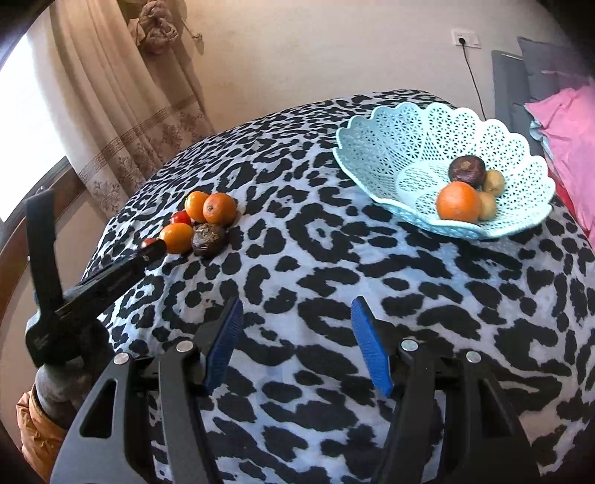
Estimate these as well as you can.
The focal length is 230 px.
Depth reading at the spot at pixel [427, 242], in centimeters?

16.0 centimetres

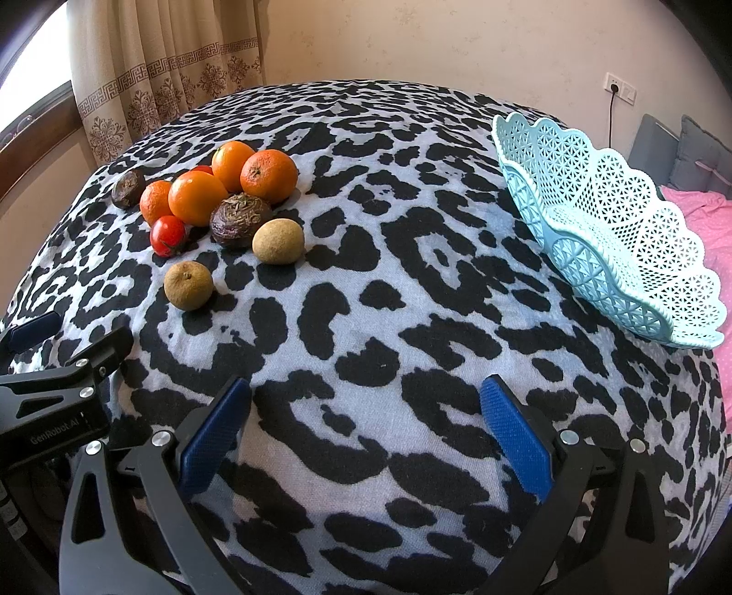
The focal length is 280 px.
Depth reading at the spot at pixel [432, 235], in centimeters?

15.8 centimetres

